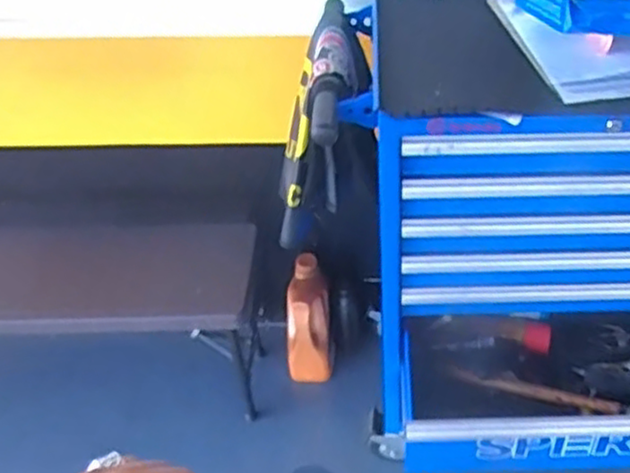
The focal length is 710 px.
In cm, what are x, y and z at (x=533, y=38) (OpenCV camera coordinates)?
(34.7, -31.4, 112.7)

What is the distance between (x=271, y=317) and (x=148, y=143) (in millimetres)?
573

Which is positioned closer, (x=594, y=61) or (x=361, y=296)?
(x=594, y=61)

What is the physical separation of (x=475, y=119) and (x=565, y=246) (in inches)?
12.99

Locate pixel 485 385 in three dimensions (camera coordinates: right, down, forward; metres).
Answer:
(0.307, 0.269, 1.247)

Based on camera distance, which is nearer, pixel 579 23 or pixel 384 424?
pixel 579 23

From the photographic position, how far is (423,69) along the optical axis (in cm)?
109.0

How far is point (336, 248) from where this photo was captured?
1769 millimetres

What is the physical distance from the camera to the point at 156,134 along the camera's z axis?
1993 mm

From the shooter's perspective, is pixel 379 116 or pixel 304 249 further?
pixel 304 249

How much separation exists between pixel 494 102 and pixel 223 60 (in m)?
0.986

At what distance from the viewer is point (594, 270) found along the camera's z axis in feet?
3.963

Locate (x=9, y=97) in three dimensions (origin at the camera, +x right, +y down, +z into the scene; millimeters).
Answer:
(-714, -323, 1815)

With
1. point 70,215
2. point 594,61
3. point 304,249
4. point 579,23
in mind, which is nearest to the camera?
point 579,23

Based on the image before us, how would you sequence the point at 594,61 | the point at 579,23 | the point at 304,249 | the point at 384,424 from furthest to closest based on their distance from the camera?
the point at 304,249
the point at 384,424
the point at 594,61
the point at 579,23

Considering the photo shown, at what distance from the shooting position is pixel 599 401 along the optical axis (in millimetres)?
1198

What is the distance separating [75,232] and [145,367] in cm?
49.8

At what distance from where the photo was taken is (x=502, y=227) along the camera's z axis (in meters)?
1.144

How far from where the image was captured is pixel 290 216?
1.274 m

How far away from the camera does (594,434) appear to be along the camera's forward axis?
3.727 feet

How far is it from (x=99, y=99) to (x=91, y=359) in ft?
2.171

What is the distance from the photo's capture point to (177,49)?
6.066 feet

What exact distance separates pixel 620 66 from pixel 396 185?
374mm
